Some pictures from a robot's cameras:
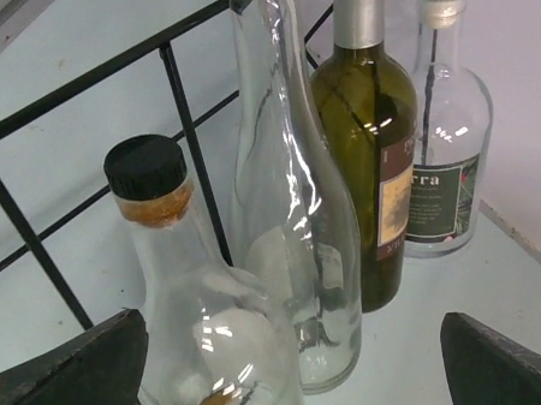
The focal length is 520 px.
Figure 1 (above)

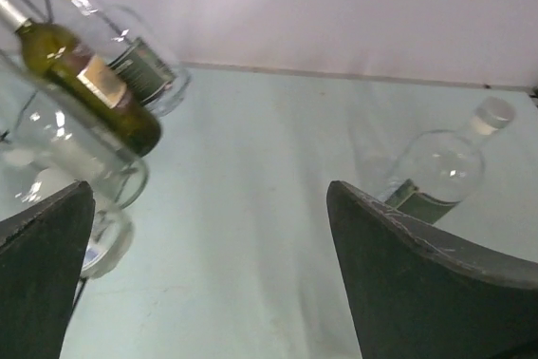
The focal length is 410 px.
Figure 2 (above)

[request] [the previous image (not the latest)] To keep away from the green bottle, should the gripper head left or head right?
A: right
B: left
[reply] B
